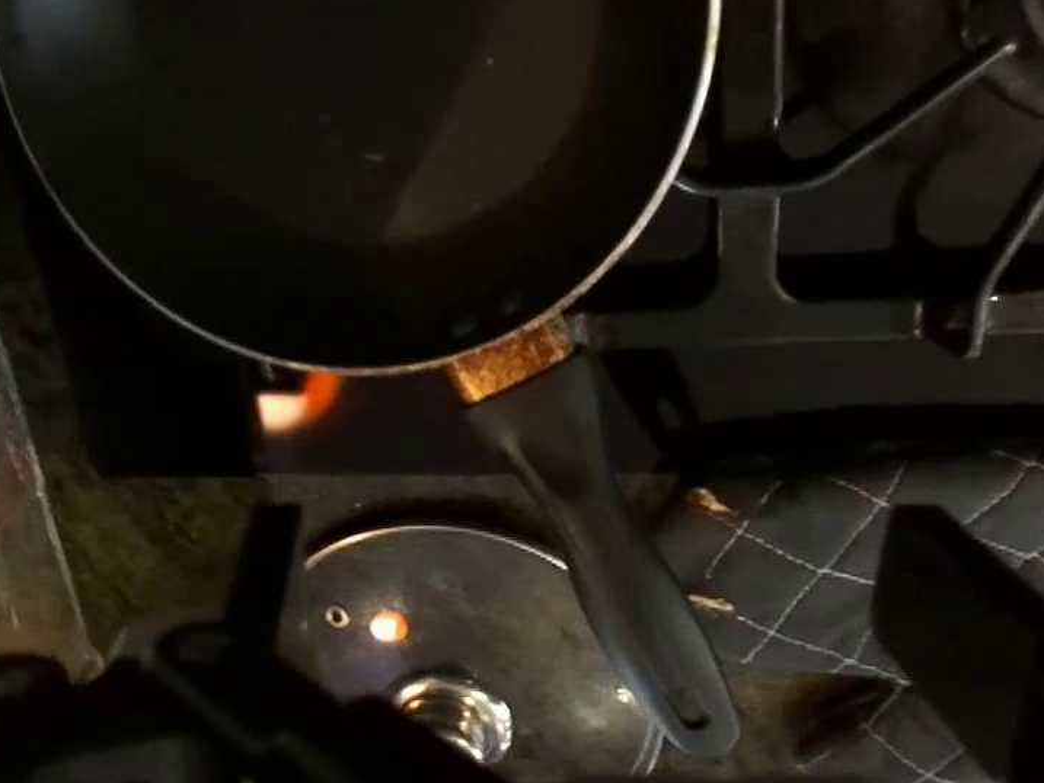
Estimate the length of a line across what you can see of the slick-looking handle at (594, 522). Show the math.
Actual span ≈ 15.2 cm
Endpoints: (509, 340), (704, 758)
Span in the image = √((704 − 509)² + (758 − 340)²) = 461 px
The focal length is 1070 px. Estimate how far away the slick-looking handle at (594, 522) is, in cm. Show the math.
Depth = focal length × actual span ÷ span in the image = 1070 × 15.2 ÷ 461 = 35.3 cm
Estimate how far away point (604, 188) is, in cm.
30.9
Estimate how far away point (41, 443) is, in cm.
49.3
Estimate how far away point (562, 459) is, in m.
0.324
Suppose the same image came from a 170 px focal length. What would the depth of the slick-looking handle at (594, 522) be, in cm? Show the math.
Depth = focal length × actual span ÷ span in the image = 170 × 15.2 ÷ 461 = 5.6 cm
